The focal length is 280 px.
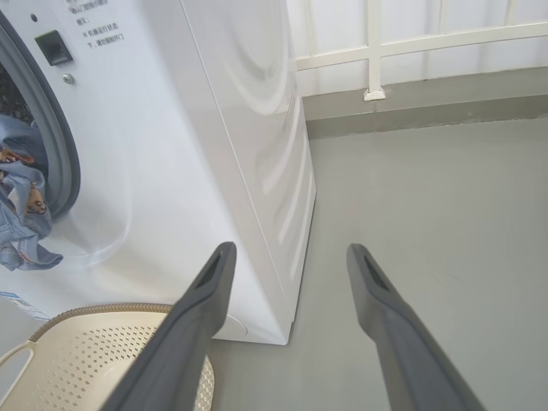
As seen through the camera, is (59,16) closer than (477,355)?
Yes

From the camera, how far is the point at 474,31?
72.6 centimetres

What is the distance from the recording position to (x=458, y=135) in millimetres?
715

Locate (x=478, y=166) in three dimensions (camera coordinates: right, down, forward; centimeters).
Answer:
(46.4, -8.9, 60.9)

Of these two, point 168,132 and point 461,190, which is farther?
point 461,190

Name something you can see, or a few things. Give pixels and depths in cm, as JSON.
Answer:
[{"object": "washing machine", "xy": [175, 142], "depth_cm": 21.3}]

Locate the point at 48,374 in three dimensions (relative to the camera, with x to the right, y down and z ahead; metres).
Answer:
(-0.342, 0.257, 0.420)

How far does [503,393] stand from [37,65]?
57.6cm

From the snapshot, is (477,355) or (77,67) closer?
(77,67)

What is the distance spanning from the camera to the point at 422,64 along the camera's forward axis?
0.86m

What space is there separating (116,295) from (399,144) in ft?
2.41

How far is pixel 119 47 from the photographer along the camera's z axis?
17.6cm

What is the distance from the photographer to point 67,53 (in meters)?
0.20

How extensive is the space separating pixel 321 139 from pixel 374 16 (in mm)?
357

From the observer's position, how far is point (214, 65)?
22.6cm

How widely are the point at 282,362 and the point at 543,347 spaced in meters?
0.34

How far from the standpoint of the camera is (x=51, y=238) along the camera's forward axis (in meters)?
0.38

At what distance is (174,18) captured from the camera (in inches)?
7.18
